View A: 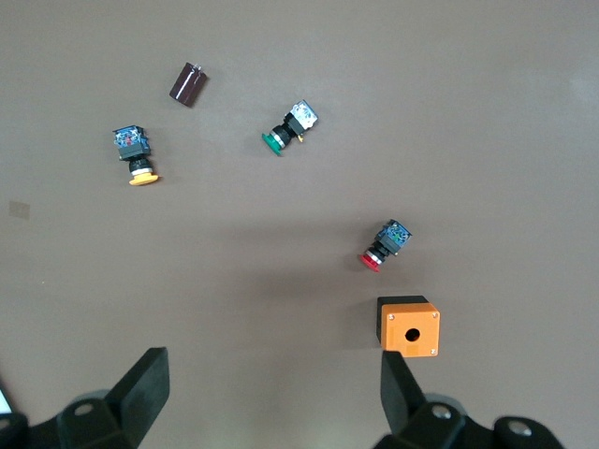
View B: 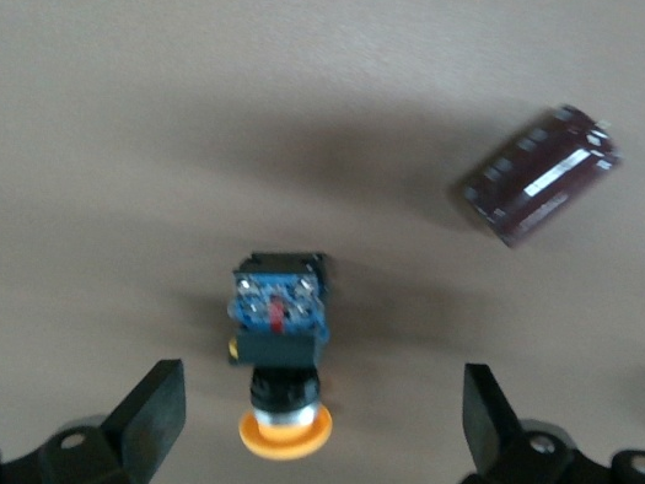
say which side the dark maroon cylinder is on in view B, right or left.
right
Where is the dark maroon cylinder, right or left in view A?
left
